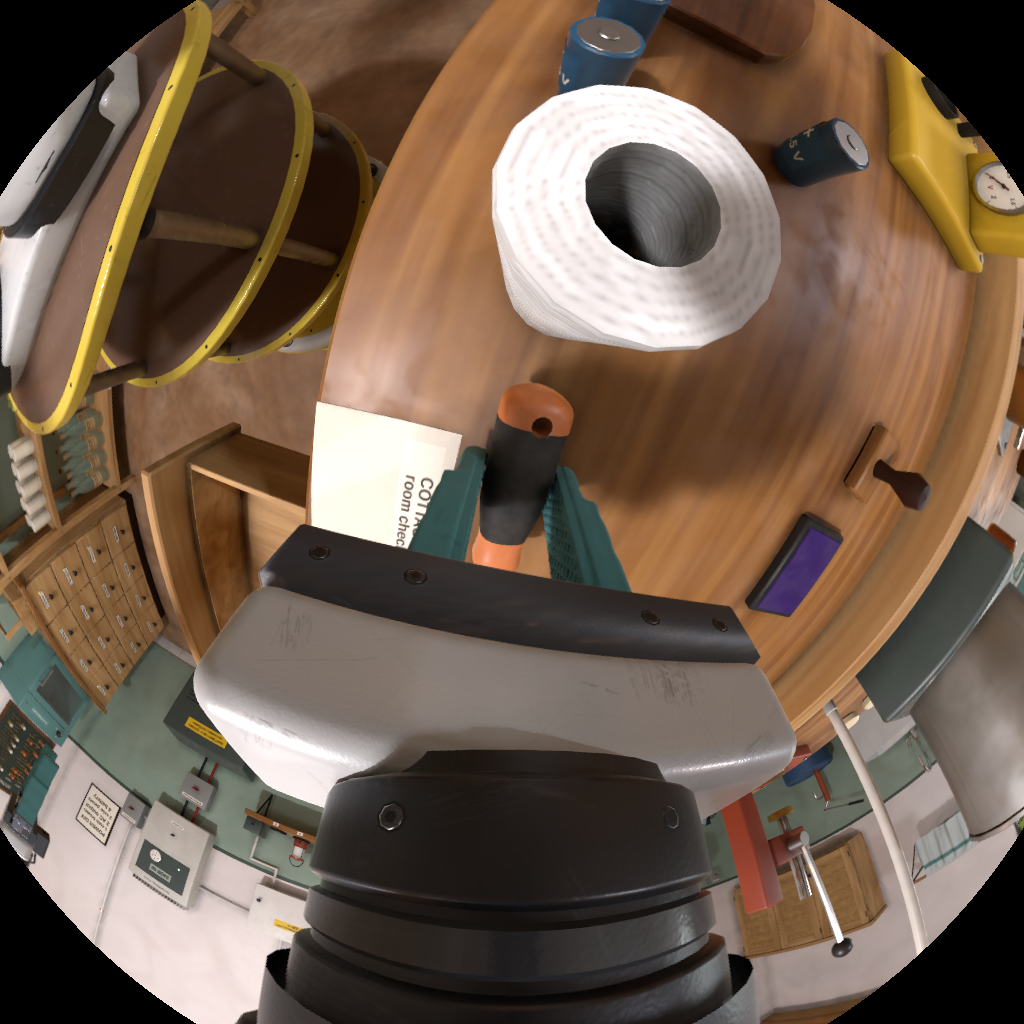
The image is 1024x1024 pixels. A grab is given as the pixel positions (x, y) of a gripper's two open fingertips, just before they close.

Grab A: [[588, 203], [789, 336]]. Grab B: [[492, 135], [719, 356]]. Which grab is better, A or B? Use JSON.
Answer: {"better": "B", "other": "finger_hits_object"}

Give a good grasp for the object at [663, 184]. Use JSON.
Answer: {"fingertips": [[497, 145], [712, 346]]}

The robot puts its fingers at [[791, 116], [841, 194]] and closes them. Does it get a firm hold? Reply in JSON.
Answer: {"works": true}

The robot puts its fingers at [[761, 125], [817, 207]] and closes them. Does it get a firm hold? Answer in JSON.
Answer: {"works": false, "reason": "misses"}

